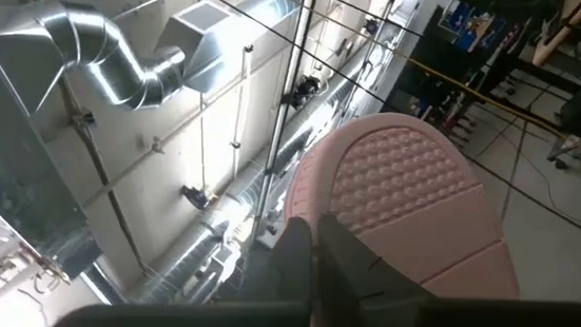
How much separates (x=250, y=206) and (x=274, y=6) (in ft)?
9.38

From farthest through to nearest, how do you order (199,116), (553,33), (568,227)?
(199,116)
(568,227)
(553,33)

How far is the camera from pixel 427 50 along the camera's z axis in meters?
2.63

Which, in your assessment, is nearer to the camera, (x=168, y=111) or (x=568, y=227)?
(x=568, y=227)

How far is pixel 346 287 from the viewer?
6.8 centimetres

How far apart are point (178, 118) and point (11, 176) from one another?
1782mm

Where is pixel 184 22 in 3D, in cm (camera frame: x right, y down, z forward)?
(-70.4, -92.8, 223.8)

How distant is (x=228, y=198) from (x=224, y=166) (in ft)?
1.73

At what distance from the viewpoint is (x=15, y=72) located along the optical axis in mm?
1384

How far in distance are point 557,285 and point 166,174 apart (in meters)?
3.35

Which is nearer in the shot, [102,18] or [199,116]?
[102,18]

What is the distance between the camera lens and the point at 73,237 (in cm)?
227.1

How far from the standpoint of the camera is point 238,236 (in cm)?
510.0

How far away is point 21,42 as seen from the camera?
1.35 m

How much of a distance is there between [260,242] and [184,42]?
11.967 ft

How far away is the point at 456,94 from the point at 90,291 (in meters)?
3.79

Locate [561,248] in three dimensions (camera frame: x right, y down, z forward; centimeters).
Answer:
(179.1, 56.2, 226.9)

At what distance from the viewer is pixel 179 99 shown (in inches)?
123.73

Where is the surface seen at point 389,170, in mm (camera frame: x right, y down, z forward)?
(35, 2, 121)

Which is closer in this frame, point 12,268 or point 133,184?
point 12,268

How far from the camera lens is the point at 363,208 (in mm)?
115

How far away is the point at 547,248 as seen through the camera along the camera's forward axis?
2392 mm

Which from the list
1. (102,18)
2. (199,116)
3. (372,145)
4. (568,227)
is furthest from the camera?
(199,116)
